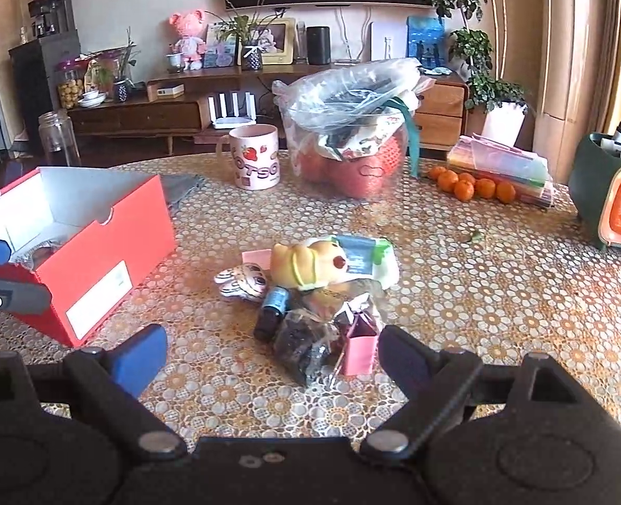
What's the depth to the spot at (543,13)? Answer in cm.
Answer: 129
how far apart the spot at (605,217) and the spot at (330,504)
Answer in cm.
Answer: 58
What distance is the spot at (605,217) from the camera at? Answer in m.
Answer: 0.43
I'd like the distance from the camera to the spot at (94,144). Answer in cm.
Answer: 235
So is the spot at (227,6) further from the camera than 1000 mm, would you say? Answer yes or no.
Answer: Yes
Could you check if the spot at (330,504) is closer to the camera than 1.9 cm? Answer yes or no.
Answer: No
